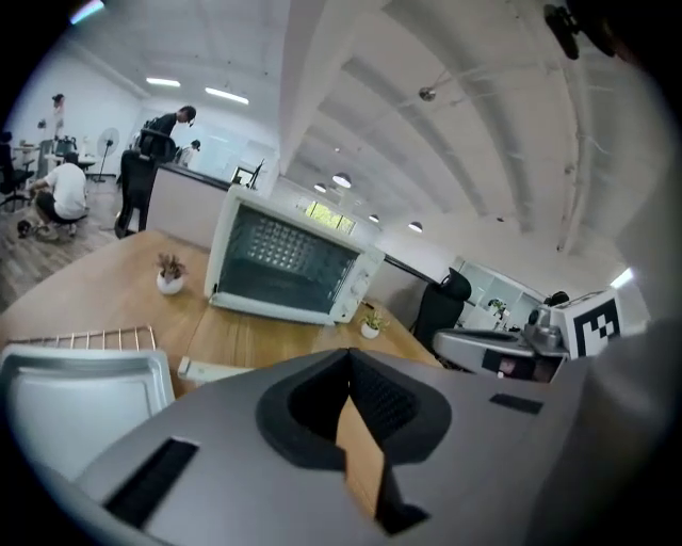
Measured in 3D, the distance from the spot at pixel 473,353 to the spot at pixel 320,199 is 6.36 m.
Between the spot at pixel 473,353 and the spot at pixel 475,167, the greater distance from the camera belongs to the spot at pixel 475,167.
The 3D distance between the spot at pixel 475,167 and the spot at pixel 302,257 comes to 4.17 m.
Of the spot at pixel 488,201 and the spot at pixel 320,199, the lower depth value goes to the spot at pixel 488,201.
Taking depth into account, the spot at pixel 432,174 and the spot at pixel 488,201 are 1.68 m apart.
Seen from the camera, the spot at pixel 302,257 lies at a depth of 0.62 m.
The spot at pixel 432,174 appears at a camera distance of 3.53 m.
